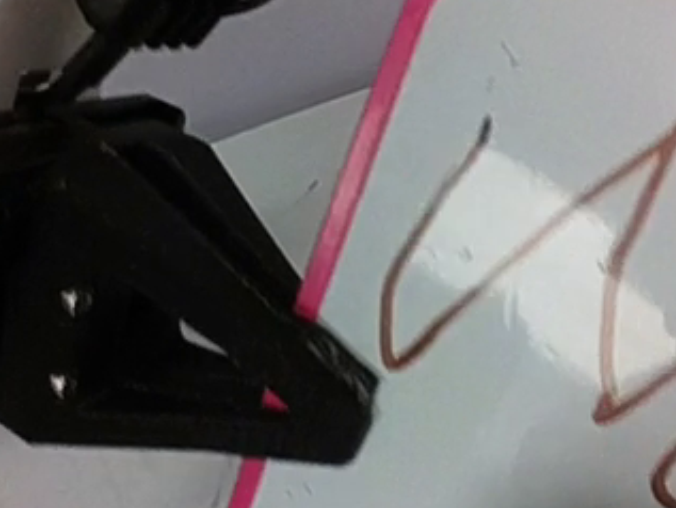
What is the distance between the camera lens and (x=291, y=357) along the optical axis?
147mm

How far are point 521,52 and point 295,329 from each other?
7.1 cm

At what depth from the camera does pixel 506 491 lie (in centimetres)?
13.7

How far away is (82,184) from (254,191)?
0.366 metres

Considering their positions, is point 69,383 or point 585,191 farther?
point 69,383

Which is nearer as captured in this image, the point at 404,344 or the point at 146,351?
the point at 404,344

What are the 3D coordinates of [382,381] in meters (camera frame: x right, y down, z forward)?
(0.009, 0.026, 0.150)

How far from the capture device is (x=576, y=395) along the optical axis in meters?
0.131

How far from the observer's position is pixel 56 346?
0.153 metres

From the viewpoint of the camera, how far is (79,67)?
0.508 feet

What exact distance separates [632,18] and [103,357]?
0.435 ft

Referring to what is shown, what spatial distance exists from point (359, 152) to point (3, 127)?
78 mm

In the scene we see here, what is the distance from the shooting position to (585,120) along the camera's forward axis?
0.130 metres

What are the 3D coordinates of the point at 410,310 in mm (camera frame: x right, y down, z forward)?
(15, 11, 147)

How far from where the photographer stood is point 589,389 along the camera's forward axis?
0.130 m

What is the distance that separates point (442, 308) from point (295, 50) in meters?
0.473

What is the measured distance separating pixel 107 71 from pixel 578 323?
0.378 ft

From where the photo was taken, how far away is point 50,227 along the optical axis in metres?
0.145

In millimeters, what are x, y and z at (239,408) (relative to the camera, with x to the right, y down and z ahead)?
(-21, 33, 156)

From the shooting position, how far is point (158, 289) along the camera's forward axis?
0.482 ft
